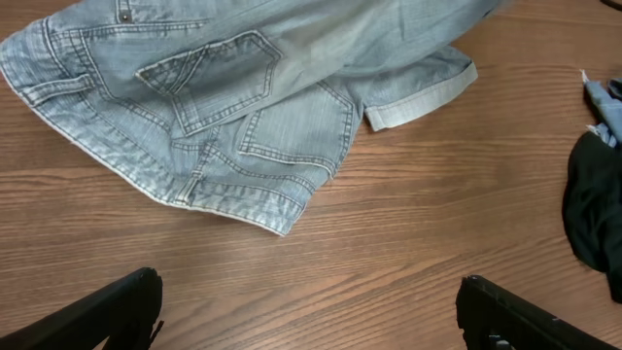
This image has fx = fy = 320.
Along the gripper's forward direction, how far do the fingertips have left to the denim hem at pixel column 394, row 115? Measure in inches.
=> about 13.9 inches
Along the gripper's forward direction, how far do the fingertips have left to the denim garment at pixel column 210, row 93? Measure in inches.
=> about 11.1 inches
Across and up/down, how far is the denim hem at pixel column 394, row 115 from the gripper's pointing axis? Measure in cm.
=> right: 11.2 centimeters; down: 4.3 centimeters
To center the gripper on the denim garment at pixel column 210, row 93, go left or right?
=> left
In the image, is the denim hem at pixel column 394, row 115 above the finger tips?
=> yes
